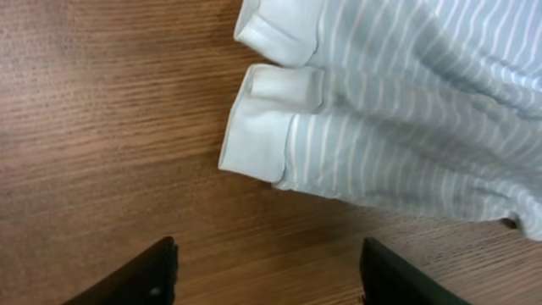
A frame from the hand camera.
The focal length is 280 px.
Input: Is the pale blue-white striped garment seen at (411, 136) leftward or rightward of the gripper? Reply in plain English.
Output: For the pale blue-white striped garment seen at (411, 136), it's right.
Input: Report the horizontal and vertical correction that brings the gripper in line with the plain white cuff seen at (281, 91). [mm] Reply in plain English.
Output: Move 6 millimeters right and 38 millimeters up to align with the plain white cuff seen at (281, 91).
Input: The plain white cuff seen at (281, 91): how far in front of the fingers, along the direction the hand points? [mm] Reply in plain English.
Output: Roughly 71 millimeters ahead of the tips.
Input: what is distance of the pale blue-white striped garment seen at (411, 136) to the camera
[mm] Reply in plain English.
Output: About 174 millimeters.
